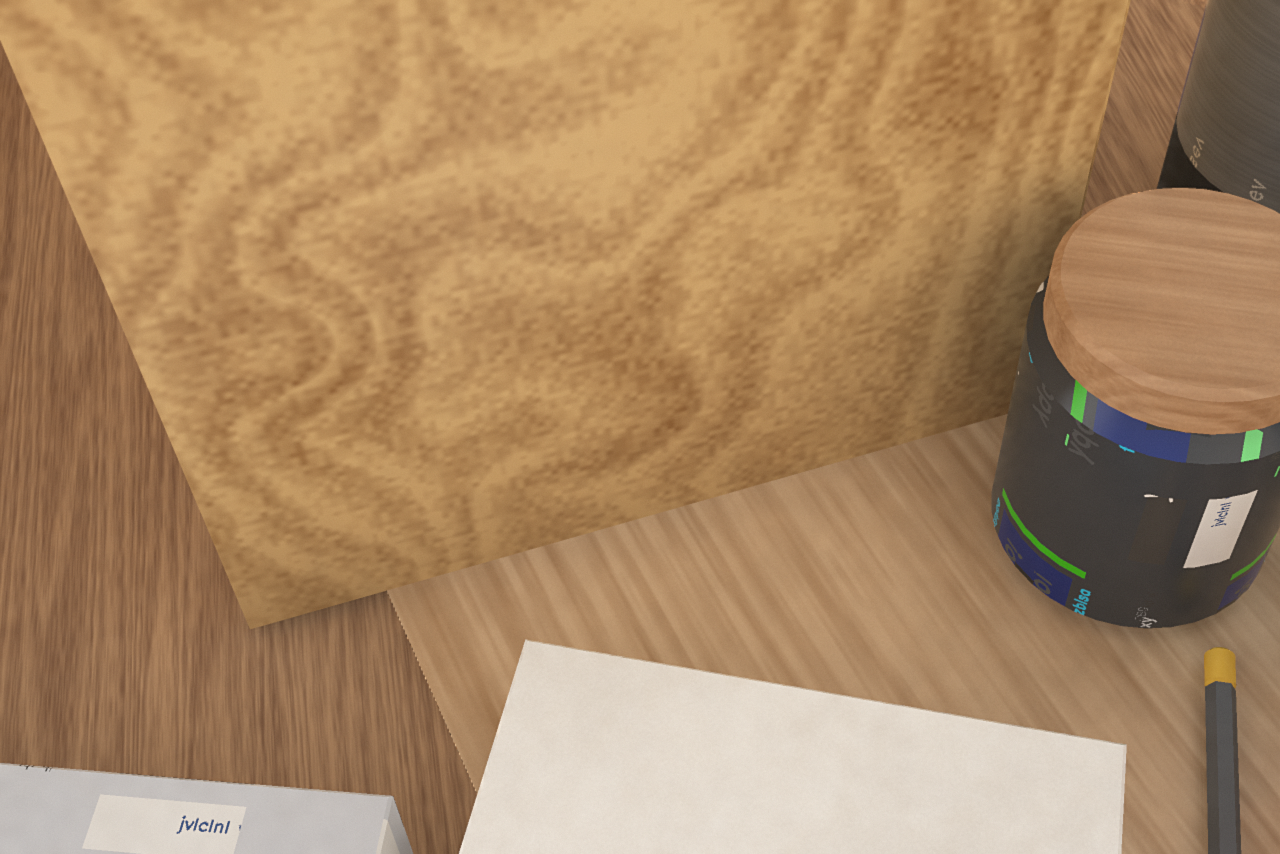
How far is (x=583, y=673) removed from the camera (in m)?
0.386

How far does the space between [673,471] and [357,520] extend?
3.33 inches

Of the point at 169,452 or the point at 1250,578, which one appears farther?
the point at 169,452

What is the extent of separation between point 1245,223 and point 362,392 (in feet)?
0.680

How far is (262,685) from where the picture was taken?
1.406ft

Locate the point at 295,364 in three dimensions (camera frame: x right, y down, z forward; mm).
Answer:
(-76, -14, 368)

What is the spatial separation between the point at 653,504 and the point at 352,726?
99 mm

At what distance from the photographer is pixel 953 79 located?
0.365 m

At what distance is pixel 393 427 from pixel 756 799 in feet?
0.397

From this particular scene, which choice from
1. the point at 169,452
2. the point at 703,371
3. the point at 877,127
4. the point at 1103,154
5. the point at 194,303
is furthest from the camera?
the point at 1103,154

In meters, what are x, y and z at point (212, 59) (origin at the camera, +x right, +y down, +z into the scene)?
(-0.078, -0.067, 0.303)

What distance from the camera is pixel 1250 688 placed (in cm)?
41.3

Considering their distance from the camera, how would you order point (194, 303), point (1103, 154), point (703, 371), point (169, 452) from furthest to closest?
point (1103, 154) → point (169, 452) → point (703, 371) → point (194, 303)

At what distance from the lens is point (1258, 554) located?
0.408 m

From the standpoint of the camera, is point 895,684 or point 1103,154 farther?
point 1103,154

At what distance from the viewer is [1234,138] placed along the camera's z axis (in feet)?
1.497

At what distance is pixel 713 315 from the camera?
1.312ft

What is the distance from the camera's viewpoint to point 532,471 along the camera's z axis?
42.4 cm

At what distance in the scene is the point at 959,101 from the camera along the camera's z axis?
37.1 cm

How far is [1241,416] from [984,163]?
0.273 feet

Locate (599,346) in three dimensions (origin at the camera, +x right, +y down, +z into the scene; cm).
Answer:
(-1.0, -1.9, 39.5)

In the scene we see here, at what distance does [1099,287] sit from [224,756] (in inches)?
9.46
